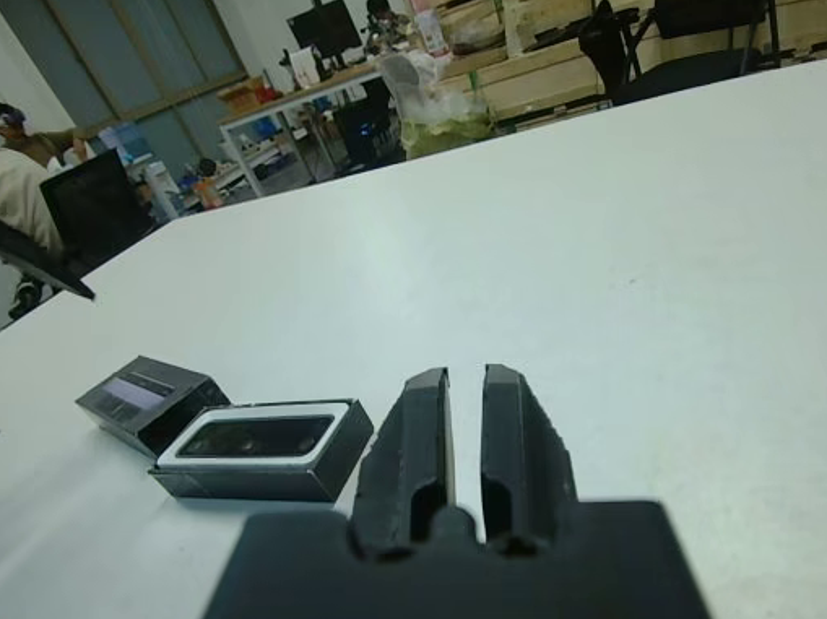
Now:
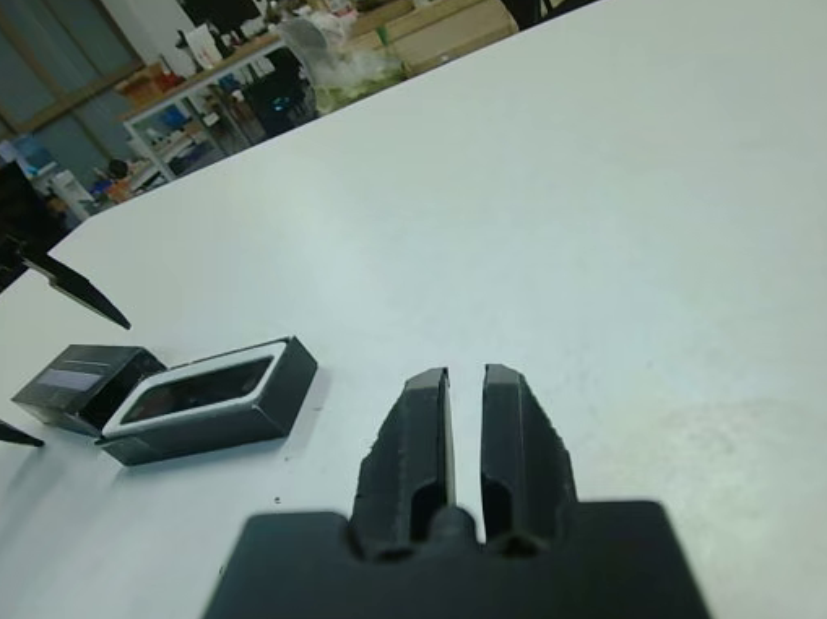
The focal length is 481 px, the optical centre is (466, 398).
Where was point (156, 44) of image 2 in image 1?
[262, 59]
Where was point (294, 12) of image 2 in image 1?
[394, 46]
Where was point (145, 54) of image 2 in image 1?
[250, 66]
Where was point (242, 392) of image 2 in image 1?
[299, 451]
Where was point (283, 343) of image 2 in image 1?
[346, 405]
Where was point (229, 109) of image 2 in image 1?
[318, 127]
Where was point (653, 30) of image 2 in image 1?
[752, 130]
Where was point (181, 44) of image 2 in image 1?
[284, 62]
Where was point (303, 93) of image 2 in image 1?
[389, 122]
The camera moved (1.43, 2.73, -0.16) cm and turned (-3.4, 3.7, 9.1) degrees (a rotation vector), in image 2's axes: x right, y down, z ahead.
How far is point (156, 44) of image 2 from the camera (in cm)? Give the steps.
Match in image 1: (262, 59)
Lens distortion: small
Without the rotation = (262, 59) rotated by (3.4, -3.7, -9.1) degrees = (156, 44)
Parallax in x = 156 − 156 = 0 px, too small to triangulate
Estimated depth ≈ 319.1 cm
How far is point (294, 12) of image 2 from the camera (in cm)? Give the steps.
Match in image 1: (394, 46)
Lens distortion: small
Without the rotation = (394, 46) rotated by (3.4, -3.7, -9.1) degrees = (297, 14)
Parallax in x = 297 − 294 = 3 px, too small to triangulate
Estimated depth ≈ 223.1 cm
